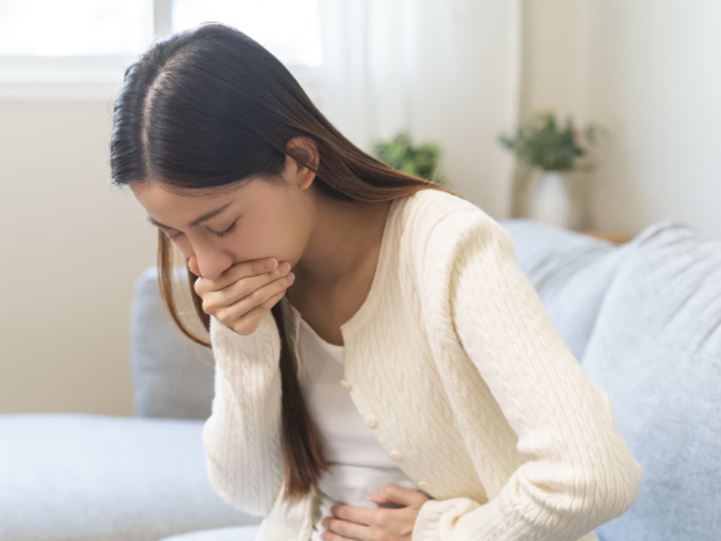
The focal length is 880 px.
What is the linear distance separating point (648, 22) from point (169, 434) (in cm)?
159

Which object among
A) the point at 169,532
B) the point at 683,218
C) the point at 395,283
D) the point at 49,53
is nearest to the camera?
the point at 395,283

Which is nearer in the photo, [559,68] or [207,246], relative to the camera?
[207,246]

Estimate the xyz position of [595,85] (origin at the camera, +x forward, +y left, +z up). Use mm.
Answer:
(2709, -709, 558)

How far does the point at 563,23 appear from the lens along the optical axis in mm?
2811

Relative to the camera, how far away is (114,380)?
8.82 ft

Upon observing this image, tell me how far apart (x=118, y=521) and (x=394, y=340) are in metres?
0.76

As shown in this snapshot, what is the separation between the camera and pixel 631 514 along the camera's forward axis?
1.18m

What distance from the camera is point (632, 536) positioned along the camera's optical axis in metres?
1.17

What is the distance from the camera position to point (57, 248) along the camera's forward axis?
2.58m

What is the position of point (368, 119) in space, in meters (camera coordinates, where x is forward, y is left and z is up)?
(2.66, -0.02, 0.45)

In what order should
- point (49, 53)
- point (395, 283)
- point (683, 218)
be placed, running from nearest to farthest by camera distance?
point (395, 283), point (683, 218), point (49, 53)

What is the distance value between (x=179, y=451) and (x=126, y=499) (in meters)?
0.25

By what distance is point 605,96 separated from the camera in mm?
2643

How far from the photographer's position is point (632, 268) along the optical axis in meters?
1.39

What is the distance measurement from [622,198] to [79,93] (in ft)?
5.24

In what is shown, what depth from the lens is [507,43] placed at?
275 cm

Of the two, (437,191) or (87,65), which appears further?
(87,65)

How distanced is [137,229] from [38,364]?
1.66 ft

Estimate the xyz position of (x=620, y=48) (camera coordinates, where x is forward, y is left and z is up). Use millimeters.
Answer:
(2515, -725, 623)

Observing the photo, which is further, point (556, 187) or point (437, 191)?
point (556, 187)

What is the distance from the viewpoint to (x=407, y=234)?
3.18ft

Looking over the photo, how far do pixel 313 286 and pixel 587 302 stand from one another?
59 cm
